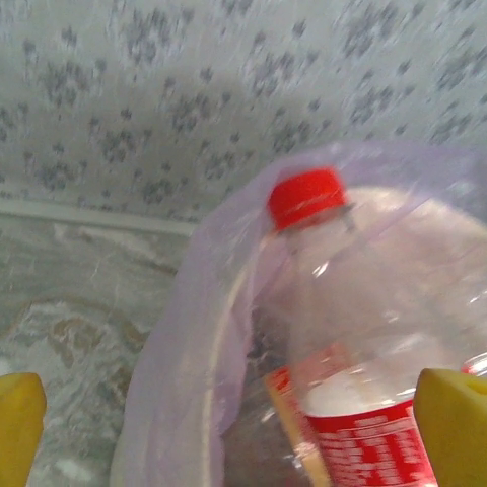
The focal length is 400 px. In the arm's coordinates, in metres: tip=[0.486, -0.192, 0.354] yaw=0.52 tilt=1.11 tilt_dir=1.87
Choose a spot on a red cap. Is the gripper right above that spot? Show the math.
Red cap: pixel (312, 192)
Going straight down, the gripper lands at: (191, 415)
Offset right in the image ~ 0.036 m
Offset up in the image ~ 0.076 m
Image right, in the arm's axes = (cos(yaw), sin(yaw)) = (cos(0.52), sin(0.52)) = (0.868, 0.497)
Image up, in the arm's axes = (-sin(yaw), cos(yaw)) = (-0.497, 0.868)
Move = offset right * image right + offset up * image up = 0.036 * (0.868, 0.497) + 0.076 * (-0.497, 0.868) = (-0.007, 0.084) m
Goal = tip + move = (0.486, -0.192) + (-0.007, 0.084) = (0.479, -0.108) m
Length of the move = sqrt((-0.007)**2 + 0.084**2) = 0.084 m
Lined up (within 0.02 m)? 0.084 >= 0.02, so no
